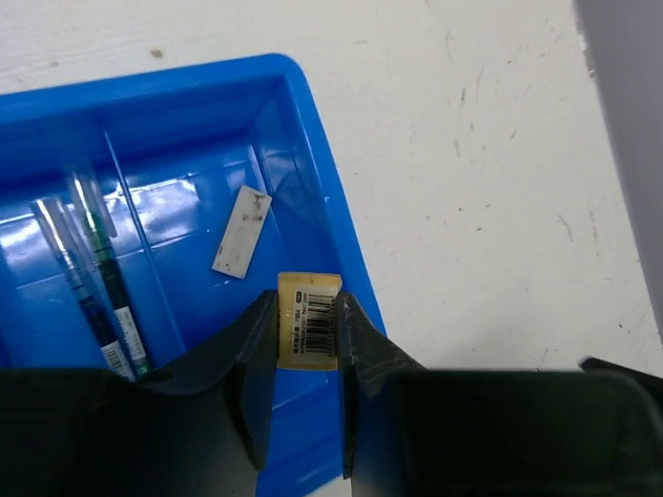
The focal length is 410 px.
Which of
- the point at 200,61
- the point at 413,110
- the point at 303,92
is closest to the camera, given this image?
the point at 303,92

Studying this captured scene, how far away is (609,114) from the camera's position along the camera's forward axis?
0.44 meters

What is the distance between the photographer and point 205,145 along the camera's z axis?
0.25 metres

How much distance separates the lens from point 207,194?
0.826 feet

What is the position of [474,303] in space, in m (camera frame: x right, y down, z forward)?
(0.116, 0.044, 0.337)

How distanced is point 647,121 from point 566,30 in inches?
5.26

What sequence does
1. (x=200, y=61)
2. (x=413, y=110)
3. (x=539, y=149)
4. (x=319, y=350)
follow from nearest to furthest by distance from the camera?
(x=319, y=350) → (x=200, y=61) → (x=413, y=110) → (x=539, y=149)

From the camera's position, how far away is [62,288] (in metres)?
0.22

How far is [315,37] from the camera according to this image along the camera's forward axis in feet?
0.95

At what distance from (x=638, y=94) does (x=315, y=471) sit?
0.48 metres

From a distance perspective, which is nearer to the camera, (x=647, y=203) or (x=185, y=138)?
(x=185, y=138)

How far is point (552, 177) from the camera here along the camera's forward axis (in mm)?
378

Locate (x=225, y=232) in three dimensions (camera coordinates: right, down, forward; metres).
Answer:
(-0.063, -0.009, 0.245)

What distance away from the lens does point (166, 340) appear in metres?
0.24

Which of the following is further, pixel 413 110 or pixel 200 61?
pixel 413 110

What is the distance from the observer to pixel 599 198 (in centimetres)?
40.4

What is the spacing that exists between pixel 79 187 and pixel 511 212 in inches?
12.67

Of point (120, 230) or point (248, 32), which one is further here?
point (248, 32)

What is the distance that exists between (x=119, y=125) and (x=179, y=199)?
66 millimetres

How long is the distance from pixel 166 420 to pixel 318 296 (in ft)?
0.29

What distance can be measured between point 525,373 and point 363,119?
28.7cm

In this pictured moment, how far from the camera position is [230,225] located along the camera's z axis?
0.805 feet

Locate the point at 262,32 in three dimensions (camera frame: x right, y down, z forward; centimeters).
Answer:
(-4.6, -14.4, 27.4)
